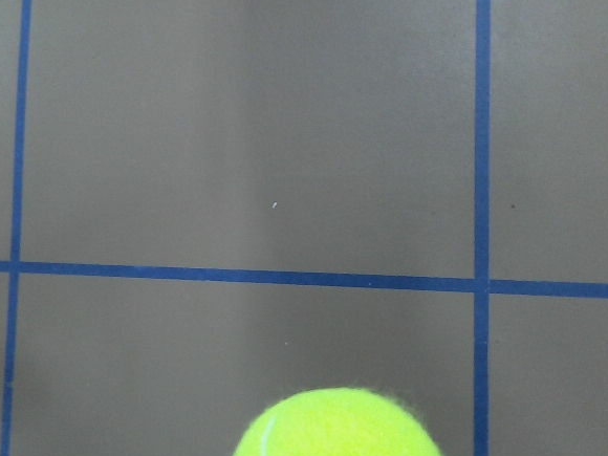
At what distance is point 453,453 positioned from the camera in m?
0.348

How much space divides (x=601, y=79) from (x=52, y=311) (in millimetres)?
471

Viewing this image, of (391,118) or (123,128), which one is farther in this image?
(123,128)

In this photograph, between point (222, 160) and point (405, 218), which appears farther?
point (222, 160)

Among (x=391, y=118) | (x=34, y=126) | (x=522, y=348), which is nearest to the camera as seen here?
(x=522, y=348)

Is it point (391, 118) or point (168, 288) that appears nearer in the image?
point (391, 118)

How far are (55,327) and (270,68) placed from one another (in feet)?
0.951

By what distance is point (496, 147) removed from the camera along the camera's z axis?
13.93 inches

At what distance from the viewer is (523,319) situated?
0.344 meters

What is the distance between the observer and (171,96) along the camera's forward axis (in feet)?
1.339

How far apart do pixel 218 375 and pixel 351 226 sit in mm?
159

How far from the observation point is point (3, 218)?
43.6cm

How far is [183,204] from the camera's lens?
400 mm

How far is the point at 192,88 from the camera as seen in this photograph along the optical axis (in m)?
0.405

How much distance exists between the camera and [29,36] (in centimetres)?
44.1

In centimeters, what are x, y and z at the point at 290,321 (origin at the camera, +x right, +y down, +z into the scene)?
(-1.0, 7.3, 37.7)

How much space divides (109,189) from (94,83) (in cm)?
9.7

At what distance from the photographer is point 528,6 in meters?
0.354

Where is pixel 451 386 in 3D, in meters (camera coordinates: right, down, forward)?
(0.106, 0.114, 0.351)

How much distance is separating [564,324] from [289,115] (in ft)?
0.826

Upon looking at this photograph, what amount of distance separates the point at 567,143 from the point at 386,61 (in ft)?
0.470

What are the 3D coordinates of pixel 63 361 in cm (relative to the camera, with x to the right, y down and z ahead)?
(-20.8, 11.5, 41.5)

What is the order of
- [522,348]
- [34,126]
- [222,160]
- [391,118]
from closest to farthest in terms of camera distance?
[522,348]
[391,118]
[222,160]
[34,126]
